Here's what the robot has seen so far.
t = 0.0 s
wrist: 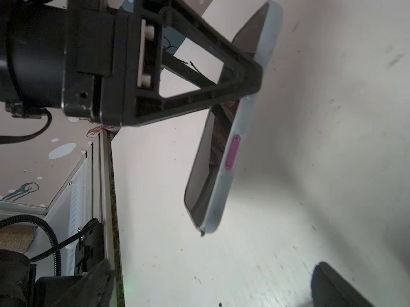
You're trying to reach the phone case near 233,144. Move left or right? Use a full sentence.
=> In this image, the phone case near 233,144 sits on the gripper's right.
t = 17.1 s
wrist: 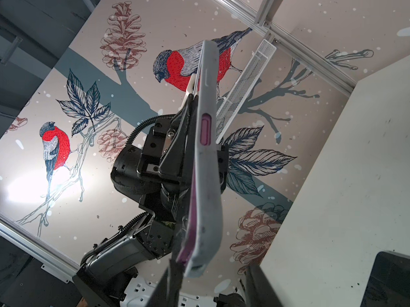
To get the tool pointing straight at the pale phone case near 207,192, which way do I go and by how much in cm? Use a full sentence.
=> You point straight at the pale phone case near 207,192 after moving 0.1 centimeters left and 2.8 centimeters up.
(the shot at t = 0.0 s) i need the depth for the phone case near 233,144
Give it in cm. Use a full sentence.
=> The distance between the lens and the phone case near 233,144 is 13.4 centimeters.
